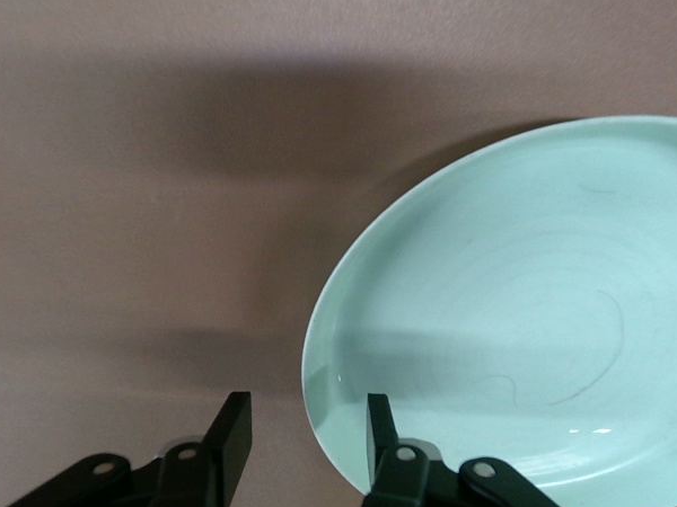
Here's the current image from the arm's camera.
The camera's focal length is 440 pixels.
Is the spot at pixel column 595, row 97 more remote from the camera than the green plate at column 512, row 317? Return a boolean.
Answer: False
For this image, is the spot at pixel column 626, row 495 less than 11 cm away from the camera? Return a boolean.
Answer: False
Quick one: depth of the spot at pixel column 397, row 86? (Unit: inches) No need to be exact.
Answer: 5
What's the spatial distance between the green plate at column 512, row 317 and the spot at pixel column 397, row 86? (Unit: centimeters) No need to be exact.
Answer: 9
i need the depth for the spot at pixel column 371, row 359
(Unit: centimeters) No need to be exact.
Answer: 17
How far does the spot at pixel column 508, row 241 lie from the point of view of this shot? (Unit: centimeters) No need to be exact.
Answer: 15
